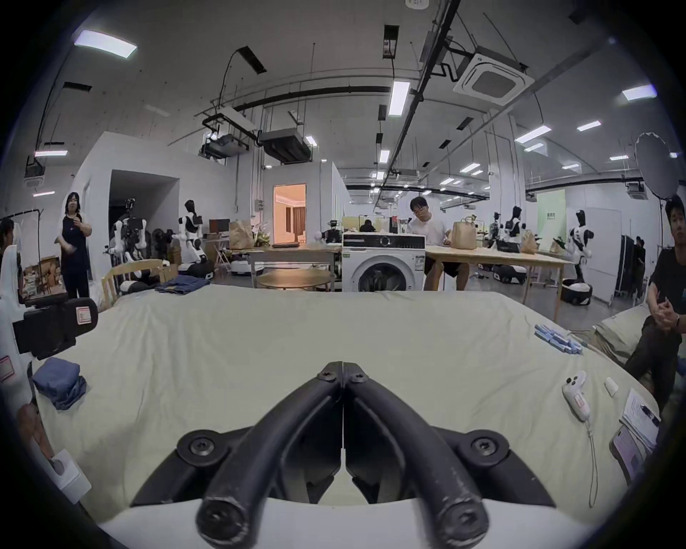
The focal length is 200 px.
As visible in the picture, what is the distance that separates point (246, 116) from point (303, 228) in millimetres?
4248

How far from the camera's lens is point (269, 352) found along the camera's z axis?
0.465 metres

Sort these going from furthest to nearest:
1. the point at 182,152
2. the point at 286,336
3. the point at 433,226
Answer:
the point at 182,152
the point at 433,226
the point at 286,336

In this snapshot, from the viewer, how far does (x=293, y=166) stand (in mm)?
5848

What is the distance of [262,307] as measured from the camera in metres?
0.765

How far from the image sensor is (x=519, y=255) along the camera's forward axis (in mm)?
1410

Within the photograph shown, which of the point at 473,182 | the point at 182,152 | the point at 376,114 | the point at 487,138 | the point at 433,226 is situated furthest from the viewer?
the point at 473,182

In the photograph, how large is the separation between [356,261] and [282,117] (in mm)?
6830

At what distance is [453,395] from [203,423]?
17.73 inches

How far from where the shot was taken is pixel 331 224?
2.788 m

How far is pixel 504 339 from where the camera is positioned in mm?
472

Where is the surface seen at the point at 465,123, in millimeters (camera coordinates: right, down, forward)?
(4370, -5429, 5066)

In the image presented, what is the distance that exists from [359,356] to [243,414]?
292 millimetres

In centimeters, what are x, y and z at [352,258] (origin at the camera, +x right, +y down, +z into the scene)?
(6.2, -11.3, 138.6)

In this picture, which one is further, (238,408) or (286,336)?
(286,336)

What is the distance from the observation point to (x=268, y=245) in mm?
1765

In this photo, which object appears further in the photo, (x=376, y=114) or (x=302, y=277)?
(x=376, y=114)

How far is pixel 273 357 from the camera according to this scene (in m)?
0.445

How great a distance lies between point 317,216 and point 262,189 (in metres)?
2.094

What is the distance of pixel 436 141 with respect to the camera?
264.28 inches

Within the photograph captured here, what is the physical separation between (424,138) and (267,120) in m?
6.080

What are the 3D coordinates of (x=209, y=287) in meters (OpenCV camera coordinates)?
(-0.765, 0.072, 1.007)

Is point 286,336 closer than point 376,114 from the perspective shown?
Yes
